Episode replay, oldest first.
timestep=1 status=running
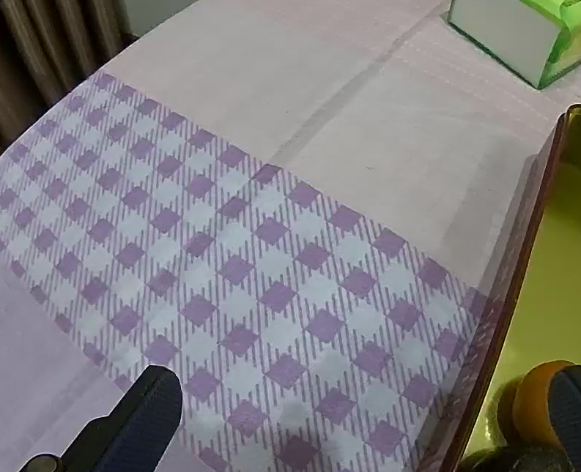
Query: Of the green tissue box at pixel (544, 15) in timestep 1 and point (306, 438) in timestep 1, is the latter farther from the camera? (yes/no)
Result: No
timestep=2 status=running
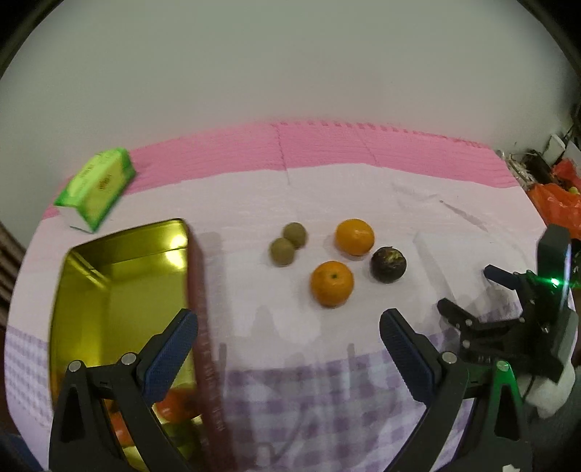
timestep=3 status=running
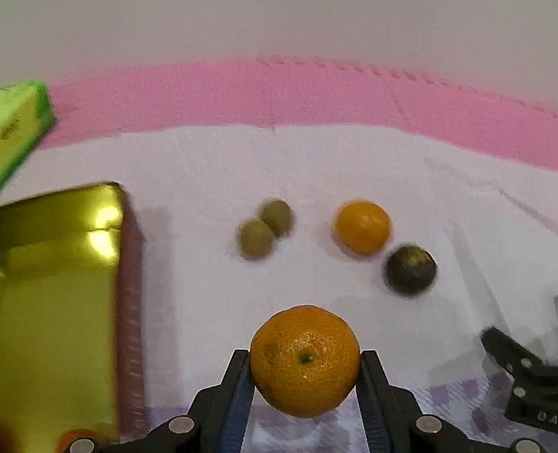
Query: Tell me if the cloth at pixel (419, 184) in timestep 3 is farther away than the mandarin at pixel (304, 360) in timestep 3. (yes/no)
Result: Yes
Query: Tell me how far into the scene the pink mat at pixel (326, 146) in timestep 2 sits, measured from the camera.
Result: 32.9 cm
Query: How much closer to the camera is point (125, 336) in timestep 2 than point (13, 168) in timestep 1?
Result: 9.7 cm
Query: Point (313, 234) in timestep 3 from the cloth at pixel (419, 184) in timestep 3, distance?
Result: 11.2 cm
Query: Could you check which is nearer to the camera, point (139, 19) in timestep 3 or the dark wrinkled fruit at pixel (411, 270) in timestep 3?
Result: The dark wrinkled fruit at pixel (411, 270) in timestep 3
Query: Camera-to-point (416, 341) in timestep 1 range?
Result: 19.3 cm
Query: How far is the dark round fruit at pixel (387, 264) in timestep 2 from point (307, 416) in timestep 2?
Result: 14.9 cm
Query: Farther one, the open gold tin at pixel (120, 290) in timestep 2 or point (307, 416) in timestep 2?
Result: The open gold tin at pixel (120, 290) in timestep 2
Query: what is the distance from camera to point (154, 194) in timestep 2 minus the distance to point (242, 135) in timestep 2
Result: -7.3 cm
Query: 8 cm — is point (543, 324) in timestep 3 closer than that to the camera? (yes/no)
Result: No
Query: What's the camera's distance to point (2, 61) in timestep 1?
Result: 79.8 cm
